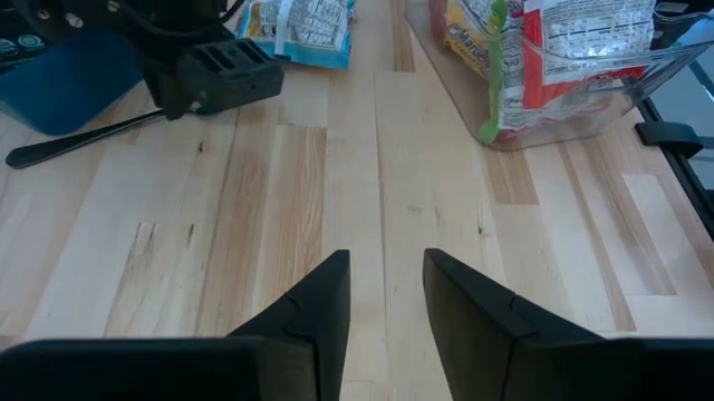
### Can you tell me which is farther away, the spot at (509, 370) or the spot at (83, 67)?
the spot at (83, 67)

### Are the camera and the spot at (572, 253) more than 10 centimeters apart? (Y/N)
Y

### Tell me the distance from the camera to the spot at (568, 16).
around 24.9 centimeters

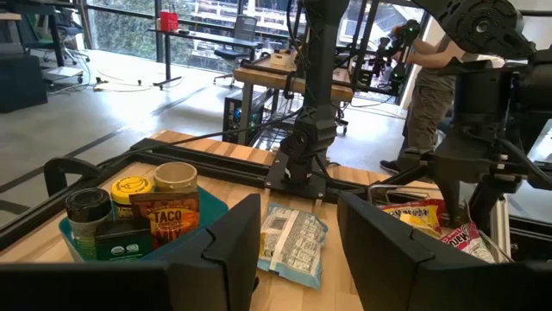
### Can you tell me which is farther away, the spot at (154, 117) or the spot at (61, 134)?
the spot at (154, 117)

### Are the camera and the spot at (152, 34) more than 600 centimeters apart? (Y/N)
N

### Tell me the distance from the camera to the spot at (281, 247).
around 39.8 centimeters

